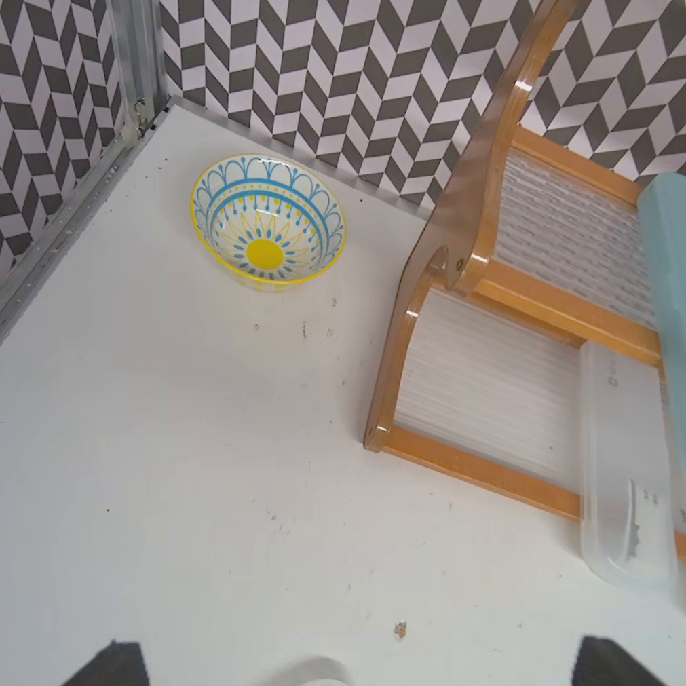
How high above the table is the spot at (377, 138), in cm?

3.7

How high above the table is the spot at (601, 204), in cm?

15.9

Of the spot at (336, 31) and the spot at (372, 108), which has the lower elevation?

spot at (372, 108)

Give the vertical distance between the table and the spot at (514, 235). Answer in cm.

16.0

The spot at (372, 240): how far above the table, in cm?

0.0

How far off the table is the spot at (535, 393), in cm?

1.5

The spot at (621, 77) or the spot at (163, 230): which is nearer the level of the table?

spot at (163, 230)

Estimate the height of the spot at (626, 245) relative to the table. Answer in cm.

15.8

